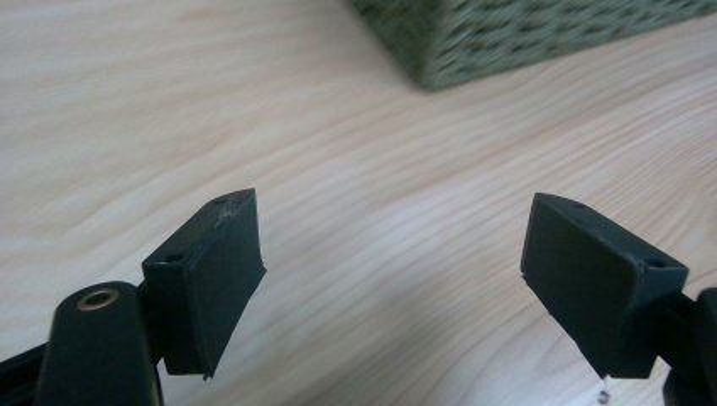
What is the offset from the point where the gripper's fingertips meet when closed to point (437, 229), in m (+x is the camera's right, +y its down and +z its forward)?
(0.020, 0.004, 0.029)

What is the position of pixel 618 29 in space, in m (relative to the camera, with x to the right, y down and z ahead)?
(0.158, -0.104, 0.219)

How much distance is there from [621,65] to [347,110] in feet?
0.565

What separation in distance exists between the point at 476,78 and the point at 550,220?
0.407 feet

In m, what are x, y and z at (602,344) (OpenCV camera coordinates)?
(0.049, 0.028, 0.072)

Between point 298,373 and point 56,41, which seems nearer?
point 298,373

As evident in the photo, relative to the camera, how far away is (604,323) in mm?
72

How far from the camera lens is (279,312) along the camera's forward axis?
4.68 inches

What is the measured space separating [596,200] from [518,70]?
85 millimetres

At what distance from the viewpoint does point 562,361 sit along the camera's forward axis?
0.121 metres

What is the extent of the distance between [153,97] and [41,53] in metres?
0.057

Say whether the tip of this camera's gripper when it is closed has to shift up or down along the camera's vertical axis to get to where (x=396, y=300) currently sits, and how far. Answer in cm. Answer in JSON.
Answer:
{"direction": "down", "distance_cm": 2.7}

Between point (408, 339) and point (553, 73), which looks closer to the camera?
point (408, 339)

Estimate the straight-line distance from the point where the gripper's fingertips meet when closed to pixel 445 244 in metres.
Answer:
0.036

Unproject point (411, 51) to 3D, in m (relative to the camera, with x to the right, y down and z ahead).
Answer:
(0.027, -0.074, 0.178)

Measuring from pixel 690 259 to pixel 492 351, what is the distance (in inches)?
3.91

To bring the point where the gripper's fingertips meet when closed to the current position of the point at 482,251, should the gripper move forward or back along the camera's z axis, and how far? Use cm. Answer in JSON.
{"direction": "forward", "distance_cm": 2.6}

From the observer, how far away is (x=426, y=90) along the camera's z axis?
18.3cm

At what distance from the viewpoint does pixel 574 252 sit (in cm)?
8.0

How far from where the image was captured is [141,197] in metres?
0.134

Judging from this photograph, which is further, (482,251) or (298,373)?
(482,251)

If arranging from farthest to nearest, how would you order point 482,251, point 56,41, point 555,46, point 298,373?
point 555,46 > point 56,41 > point 482,251 > point 298,373

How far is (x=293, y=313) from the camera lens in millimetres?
119

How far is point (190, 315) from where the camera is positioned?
0.213ft

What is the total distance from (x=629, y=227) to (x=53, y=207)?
0.737 ft

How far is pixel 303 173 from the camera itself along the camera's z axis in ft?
0.485

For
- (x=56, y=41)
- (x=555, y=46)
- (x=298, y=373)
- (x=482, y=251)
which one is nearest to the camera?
(x=298, y=373)
